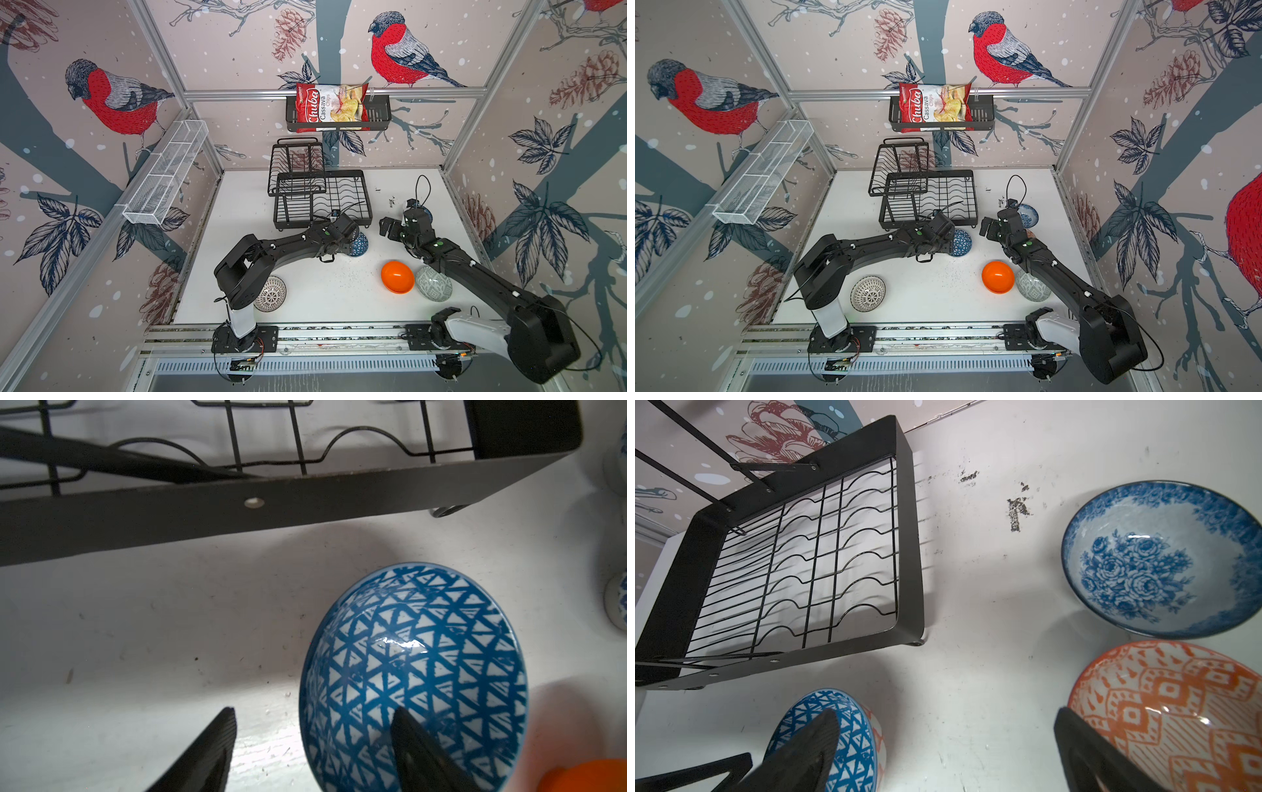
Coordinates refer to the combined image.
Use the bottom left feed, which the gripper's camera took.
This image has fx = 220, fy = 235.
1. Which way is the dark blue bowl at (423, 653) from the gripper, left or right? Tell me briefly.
The dark blue bowl at (423, 653)? right.
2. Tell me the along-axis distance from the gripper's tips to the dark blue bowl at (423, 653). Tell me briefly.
Around 4.8 cm forward.
